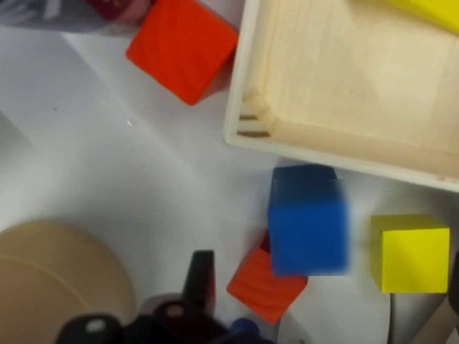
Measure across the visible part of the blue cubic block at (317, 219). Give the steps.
Actual span ≈ 2.8 cm
Edge pixels: (268, 222), (346, 218)
Span in the image = √((346 - 268)² + (222 - 218)²) = 78 px
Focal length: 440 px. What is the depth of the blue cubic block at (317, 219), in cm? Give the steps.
Distance from the camera = focal length × actual span / span in the image = 440 × 2.8 / 78 = 15.8 cm
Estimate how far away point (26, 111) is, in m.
0.212
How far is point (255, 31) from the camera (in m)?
0.136
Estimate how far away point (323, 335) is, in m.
0.249
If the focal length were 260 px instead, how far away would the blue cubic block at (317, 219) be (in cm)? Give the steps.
Distance from the camera = focal length × actual span / span in the image = 260 × 2.8 / 78 = 9.3 cm
